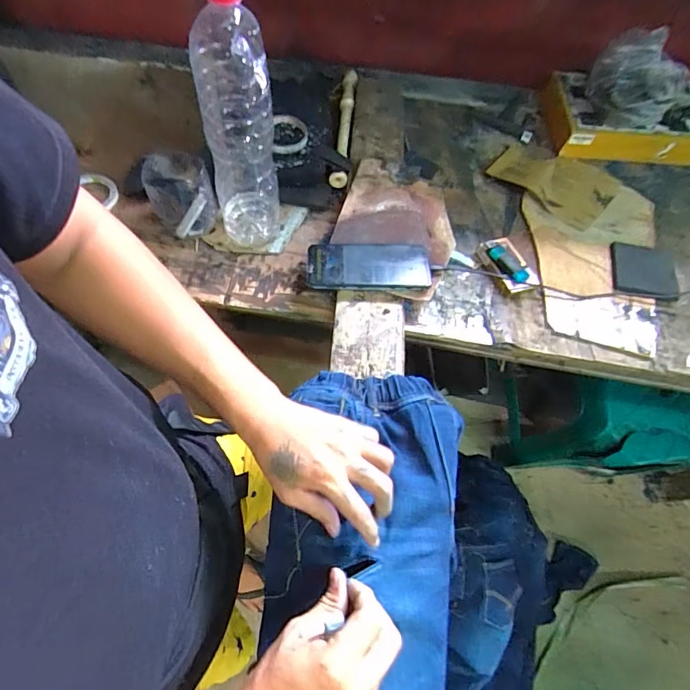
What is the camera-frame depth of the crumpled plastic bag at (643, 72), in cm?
74.0
